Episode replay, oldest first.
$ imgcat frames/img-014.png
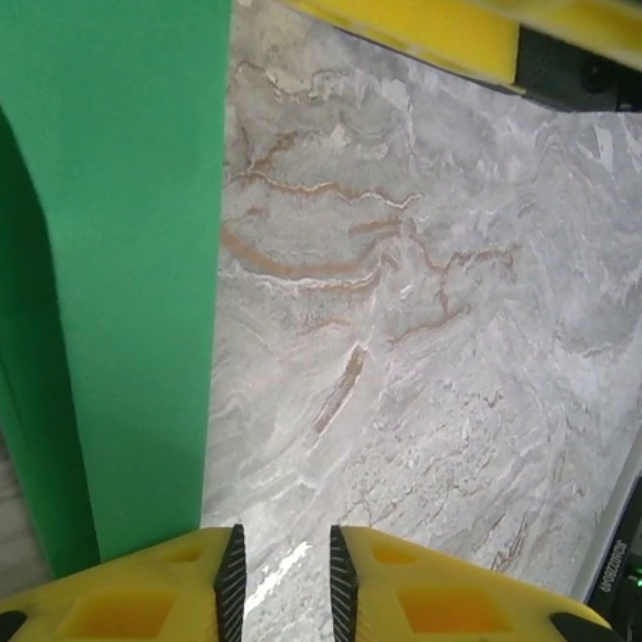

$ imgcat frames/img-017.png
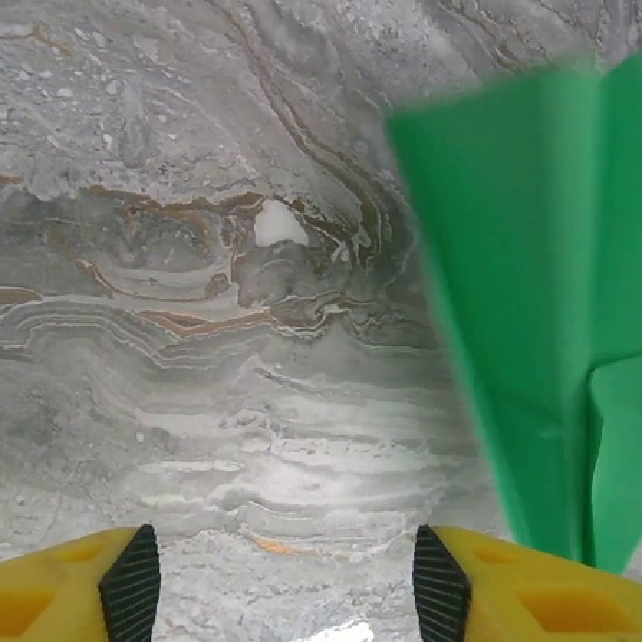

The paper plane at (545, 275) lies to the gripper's right.
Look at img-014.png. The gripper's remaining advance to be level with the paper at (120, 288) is 7 mm.
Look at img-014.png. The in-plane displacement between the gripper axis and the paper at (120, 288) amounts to 24 mm left and 44 mm up.
